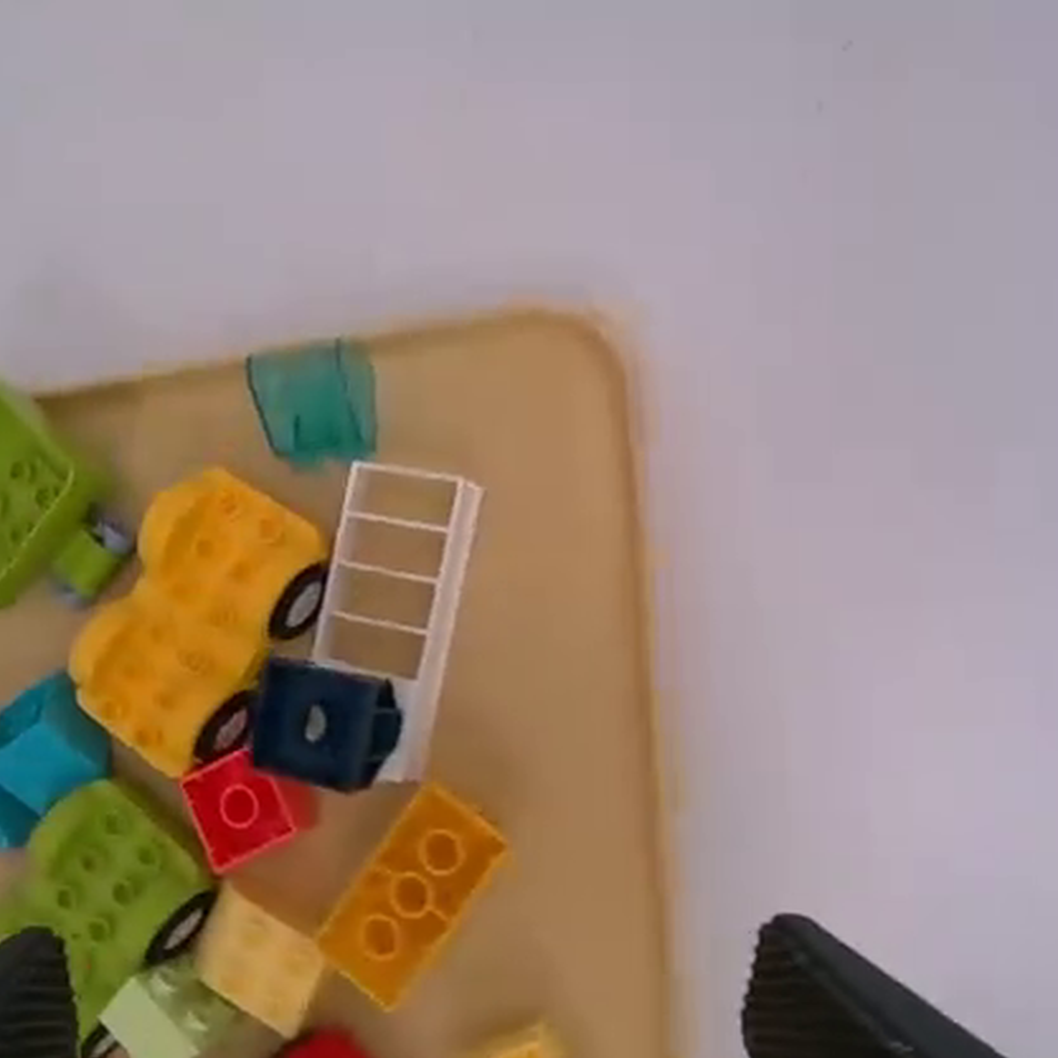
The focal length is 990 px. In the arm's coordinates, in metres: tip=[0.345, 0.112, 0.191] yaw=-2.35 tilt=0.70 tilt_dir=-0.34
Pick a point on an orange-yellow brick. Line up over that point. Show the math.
Orange-yellow brick: at (412, 894)
Where the gripper would land: (661, 846)
Gap right in the image ≈ -0.074 m
Gap up in the image ≈ -0.015 m
Image right, in the arm's axes = (cos(yaw), sin(yaw)) = (cos(-2.35), sin(-2.35)) = (-0.703, -0.711)
Image up, in the arm's axes = (-sin(yaw), cos(yaw)) = (0.711, -0.703)
Move = gap right · image right + gap up · image up = -0.074 · (-0.703, -0.711) + (-0.015) · (0.711, -0.703) = (0.041, 0.063) m
New position = tip + move = (0.345, 0.112) + (0.041, 0.063) = (0.386, 0.175) m
Distance to move = √(0.041² + 0.063²) = 0.075 m
Lined up already (within 0.02 m)? 0.075 ≥ 0.02, so no
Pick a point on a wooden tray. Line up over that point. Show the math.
Wooden tray: at (589, 764)
Where the gripper would land: (661, 846)
Gap right in the image ≈ -0.020 m
Gap up in the image ≈ 0.023 m
Image right, in the arm's axes = (cos(yaw), sin(yaw)) = (cos(-2.35), sin(-2.35)) = (-0.703, -0.711)
Image up, in the arm's axes = (-sin(yaw), cos(yaw)) = (0.711, -0.703)
Move = gap right · image right + gap up · image up = -0.020 · (-0.703, -0.711) + 0.023 · (0.711, -0.703) = (0.030, -0.002) m
New position = tip + move = (0.345, 0.112) + (0.030, -0.002) = (0.375, 0.110) m
Distance to move = √(0.030² + (-0.002)²) = 0.030 m
Lined up already (within 0.02 m)? 0.030 ≥ 0.02, so no
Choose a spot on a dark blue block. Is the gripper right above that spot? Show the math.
Dark blue block: at (328, 724)
Where the gripper would land: (661, 846)
Gap right in the image ≈ -0.085 m
Gap up in the image ≈ 0.035 m
Image right, in the arm's axes = (cos(yaw), sin(yaw)) = (cos(-2.35), sin(-2.35)) = (-0.703, -0.711)
Image up, in the arm's axes = (-sin(yaw), cos(yaw)) = (0.711, -0.703)
Move = gap right · image right + gap up · image up = -0.085 · (-0.703, -0.711) + 0.035 · (0.711, -0.703) = (0.085, 0.036) m
New position = tip + move = (0.345, 0.112) + (0.085, 0.036) = (0.430, 0.148) m
Distance to move = √(0.085² + 0.036²) = 0.092 m
Lined up (within 0.02 m)? 0.092 ≥ 0.02, so no
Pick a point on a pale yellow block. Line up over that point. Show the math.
Pale yellow block: at (262, 955)
Where the gripper would land: (661, 846)
Gap right in the image ≈ -0.125 m
Gap up in the image ≈ -0.036 m
Image right, in the arm's axes = (cos(yaw), sin(yaw)) = (cos(-2.35), sin(-2.35)) = (-0.703, -0.711)
Image up, in the arm's axes = (-sin(yaw), cos(yaw)) = (0.711, -0.703)
Move = gap right · image right + gap up · image up = -0.125 · (-0.703, -0.711) + (-0.036) · (0.711, -0.703) = (0.062, 0.114) m
New position = tip + move = (0.345, 0.112) + (0.062, 0.114) = (0.407, 0.226) m
Distance to move = √(0.062² + 0.114²) = 0.130 m
Lined up already (within 0.02 m)? 0.130 ≥ 0.02, so no
